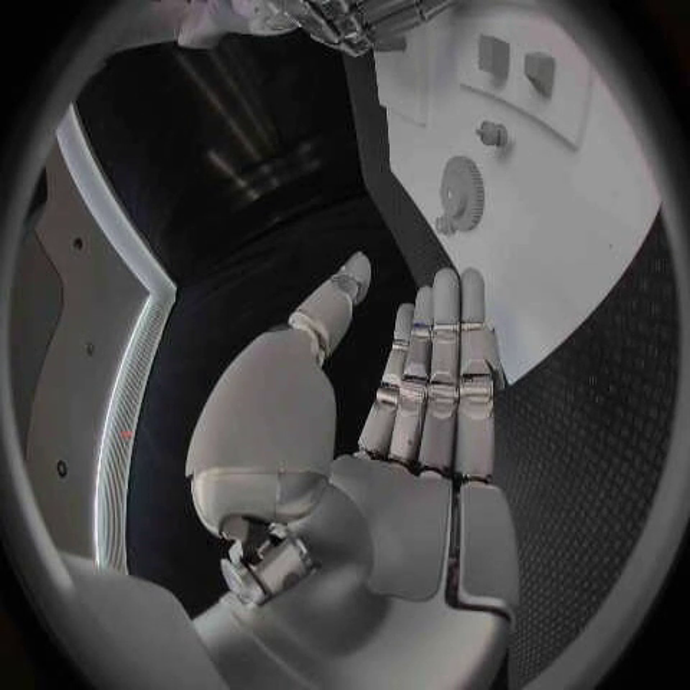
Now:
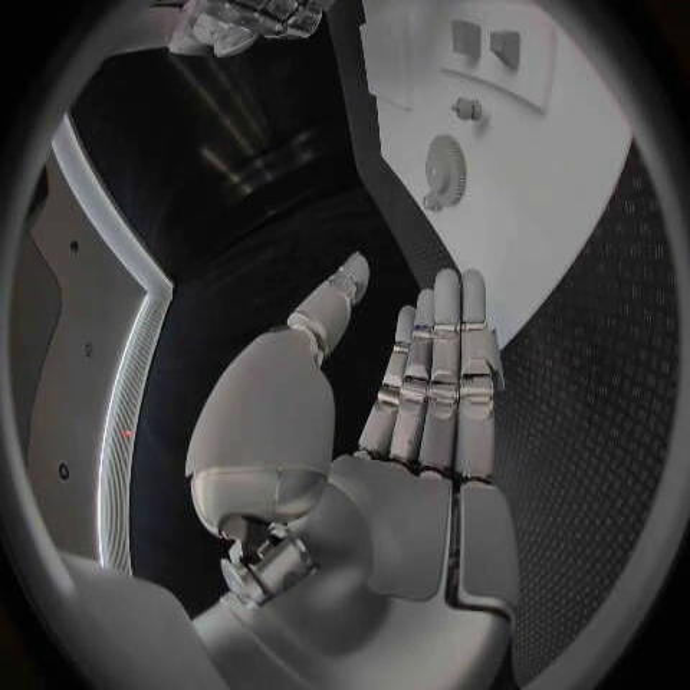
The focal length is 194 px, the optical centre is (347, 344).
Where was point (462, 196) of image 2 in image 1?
[479, 221]
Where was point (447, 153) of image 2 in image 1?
[465, 176]
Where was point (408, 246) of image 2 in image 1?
[416, 263]
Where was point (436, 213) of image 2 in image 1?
[448, 235]
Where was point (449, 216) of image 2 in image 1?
[462, 238]
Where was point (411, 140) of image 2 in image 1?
[424, 156]
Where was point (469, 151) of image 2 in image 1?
[488, 176]
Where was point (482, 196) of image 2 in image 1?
[500, 224]
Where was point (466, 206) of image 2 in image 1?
[482, 232]
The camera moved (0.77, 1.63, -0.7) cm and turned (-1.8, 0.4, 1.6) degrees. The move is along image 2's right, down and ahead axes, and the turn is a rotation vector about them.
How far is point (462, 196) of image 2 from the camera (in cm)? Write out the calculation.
Match in image 1: (479, 221)
Lens distortion: too large to triangulate
Depth ~ 15.5 cm
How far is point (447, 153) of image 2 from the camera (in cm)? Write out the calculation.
Match in image 1: (465, 176)
Lens distortion: too large to triangulate
Depth ~ 13.6 cm
